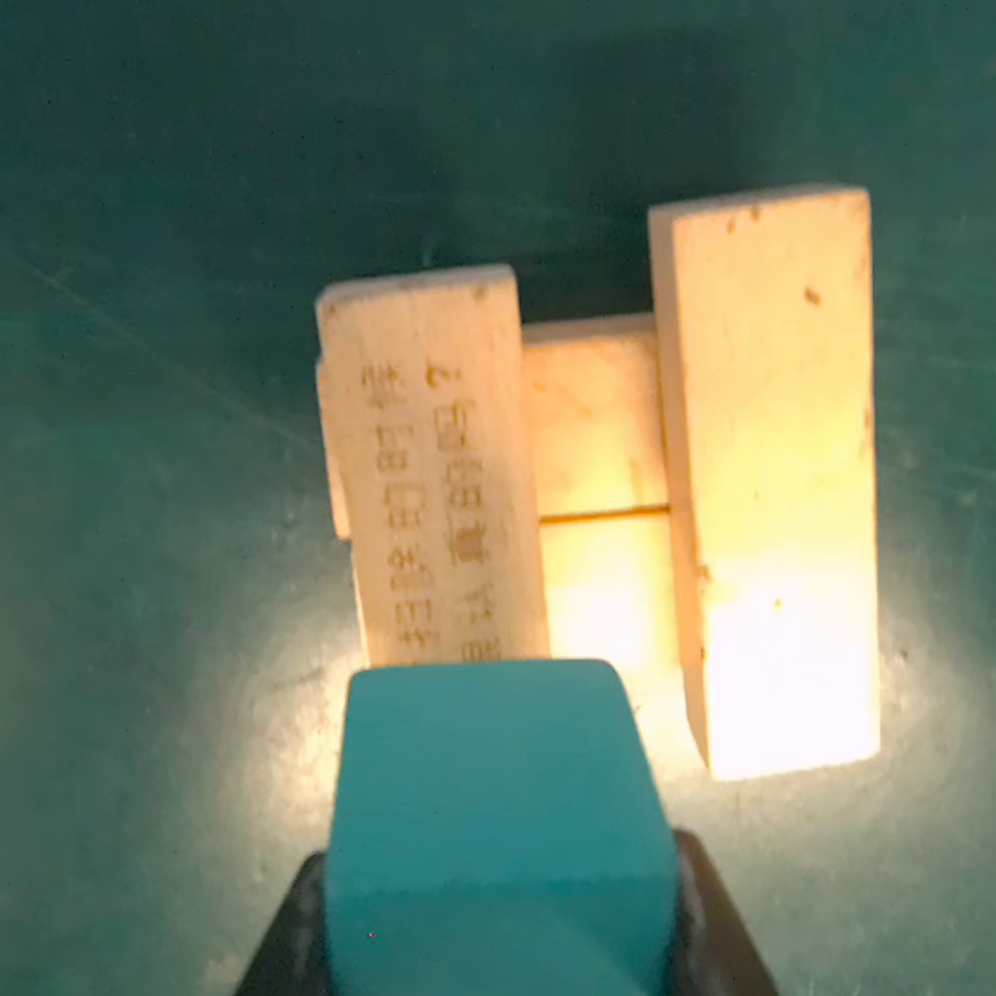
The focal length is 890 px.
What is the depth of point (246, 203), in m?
0.133
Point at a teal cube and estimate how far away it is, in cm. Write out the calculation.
Pixel: (498, 852)
Endpoints: (325, 875), (677, 875)
Size in pixels = 677 − 325 = 352 px
Real size ≈ 3.0 cm
Depth = focal length × real size ÷ size in pixels = 890 × 3.0 ÷ 352 = 7.6 cm
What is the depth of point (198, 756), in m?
0.153
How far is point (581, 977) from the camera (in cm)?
7.7
